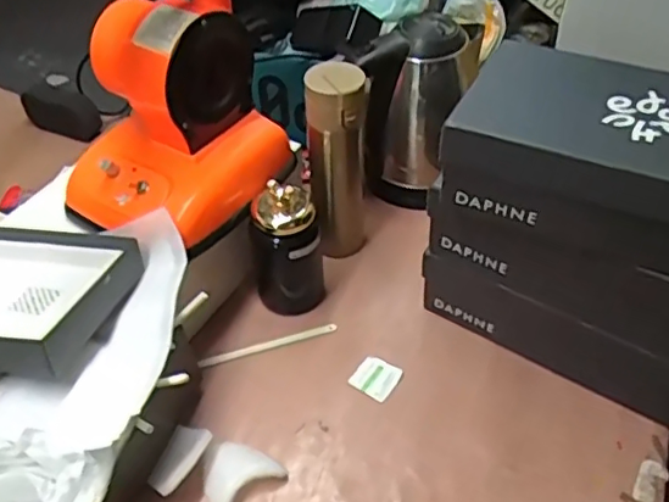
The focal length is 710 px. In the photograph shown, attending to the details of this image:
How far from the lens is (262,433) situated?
710 millimetres

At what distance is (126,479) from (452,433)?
31.5 centimetres

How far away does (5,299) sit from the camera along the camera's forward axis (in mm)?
674

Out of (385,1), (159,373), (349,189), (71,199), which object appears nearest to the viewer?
(159,373)

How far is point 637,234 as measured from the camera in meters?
0.566

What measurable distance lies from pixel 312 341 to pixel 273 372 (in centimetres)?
5.9

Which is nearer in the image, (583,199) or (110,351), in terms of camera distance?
(583,199)

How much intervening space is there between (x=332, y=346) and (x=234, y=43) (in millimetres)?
337

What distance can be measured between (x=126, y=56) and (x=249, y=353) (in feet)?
1.091

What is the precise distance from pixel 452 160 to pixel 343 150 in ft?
0.668

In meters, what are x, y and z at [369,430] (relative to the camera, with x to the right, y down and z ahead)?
(0.036, 0.181, 0.709)

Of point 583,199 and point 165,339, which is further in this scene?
point 165,339

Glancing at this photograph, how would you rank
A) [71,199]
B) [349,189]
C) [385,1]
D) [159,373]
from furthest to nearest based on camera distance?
1. [385,1]
2. [349,189]
3. [71,199]
4. [159,373]

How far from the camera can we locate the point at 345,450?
69.2 cm

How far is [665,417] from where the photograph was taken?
67.8 centimetres

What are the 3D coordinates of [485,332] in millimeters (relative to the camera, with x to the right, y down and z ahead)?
(165, 88, 768)

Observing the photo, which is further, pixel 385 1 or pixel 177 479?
pixel 385 1

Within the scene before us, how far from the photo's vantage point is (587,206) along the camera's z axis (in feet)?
1.867

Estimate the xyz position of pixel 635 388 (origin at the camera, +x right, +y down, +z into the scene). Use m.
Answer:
(0.292, 0.133, 0.685)

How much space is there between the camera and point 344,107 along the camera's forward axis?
0.717 m

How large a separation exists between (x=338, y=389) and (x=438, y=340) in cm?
12.7

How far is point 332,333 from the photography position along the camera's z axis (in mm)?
793

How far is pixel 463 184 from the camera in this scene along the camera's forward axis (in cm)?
61.5
